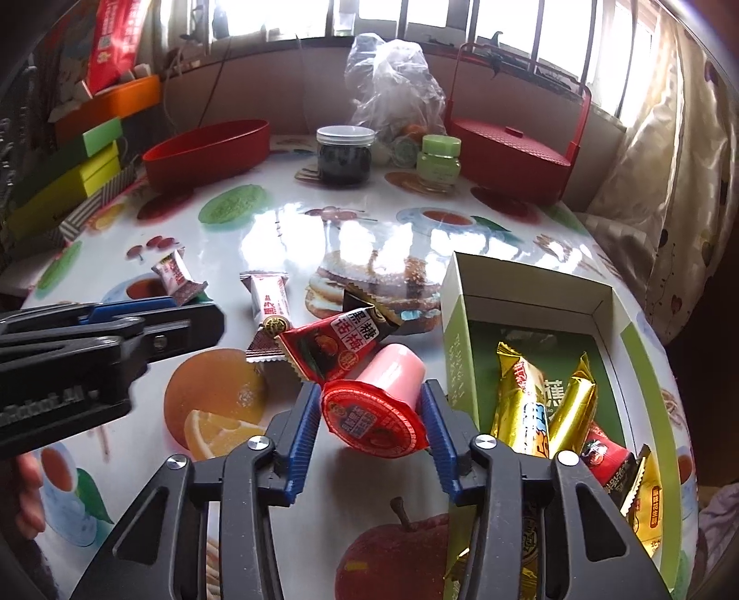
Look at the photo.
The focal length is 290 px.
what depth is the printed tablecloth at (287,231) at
The printed tablecloth at (287,231) has a depth from the camera of 23.5 cm.
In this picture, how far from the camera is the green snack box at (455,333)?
The range from the camera to the green snack box at (455,333) is 14.3 cm.
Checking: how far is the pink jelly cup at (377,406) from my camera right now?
Seen from the camera, the pink jelly cup at (377,406) lies at a depth of 9.7 cm.
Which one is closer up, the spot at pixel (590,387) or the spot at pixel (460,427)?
Out of the spot at pixel (590,387) and the spot at pixel (460,427), closest to the camera is the spot at pixel (460,427).
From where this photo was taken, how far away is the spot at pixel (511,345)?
From the viewpoint of this photo, the spot at pixel (511,345) is 16.6 cm away.
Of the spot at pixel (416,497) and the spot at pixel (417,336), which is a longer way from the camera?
Ranking the spot at pixel (416,497) and the spot at pixel (417,336) by depth, the farther comes out as the spot at pixel (417,336).
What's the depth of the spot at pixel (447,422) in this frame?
The spot at pixel (447,422) is at a depth of 8.5 cm.
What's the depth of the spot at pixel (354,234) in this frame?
The z-distance from the camera to the spot at pixel (354,234) is 23.6 cm.
